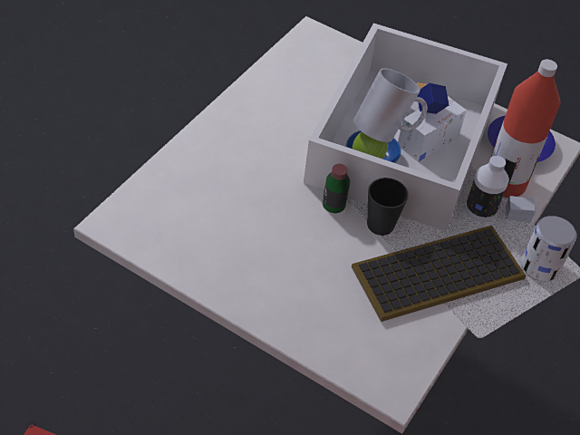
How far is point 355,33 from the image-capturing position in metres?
3.63

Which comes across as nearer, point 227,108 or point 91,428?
point 227,108

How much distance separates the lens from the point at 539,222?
5.591ft

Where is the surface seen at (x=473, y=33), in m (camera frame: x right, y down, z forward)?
(0.725, -0.728, 3.686)

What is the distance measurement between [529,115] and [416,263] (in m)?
0.34

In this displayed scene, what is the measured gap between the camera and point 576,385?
2662 millimetres

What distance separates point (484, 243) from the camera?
178.3cm

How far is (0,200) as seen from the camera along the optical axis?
115.83 inches

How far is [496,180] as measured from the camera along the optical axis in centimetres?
176.3

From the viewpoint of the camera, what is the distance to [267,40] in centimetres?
355.9

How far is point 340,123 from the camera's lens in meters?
1.97

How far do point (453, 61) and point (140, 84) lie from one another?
1610 millimetres

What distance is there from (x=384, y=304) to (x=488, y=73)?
61.9cm

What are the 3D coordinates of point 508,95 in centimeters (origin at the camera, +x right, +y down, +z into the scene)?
(81.1, -45.1, 345.8)

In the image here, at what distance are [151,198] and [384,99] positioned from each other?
0.49 meters

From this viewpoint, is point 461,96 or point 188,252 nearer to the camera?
point 188,252

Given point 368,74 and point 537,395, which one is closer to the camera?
point 368,74
